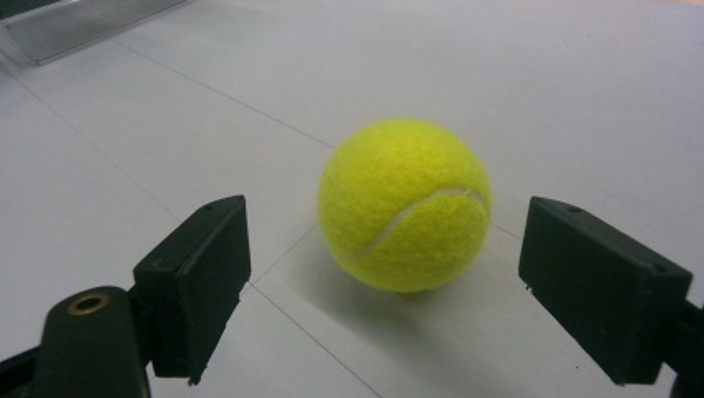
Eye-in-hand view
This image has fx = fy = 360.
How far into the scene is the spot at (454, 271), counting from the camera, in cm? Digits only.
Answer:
12.5
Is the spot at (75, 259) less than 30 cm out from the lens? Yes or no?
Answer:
yes
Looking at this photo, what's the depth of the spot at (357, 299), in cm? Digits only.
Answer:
15.6
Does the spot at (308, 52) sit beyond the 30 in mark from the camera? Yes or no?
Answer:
no
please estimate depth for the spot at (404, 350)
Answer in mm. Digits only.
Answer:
140
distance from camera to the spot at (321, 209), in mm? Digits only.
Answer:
133
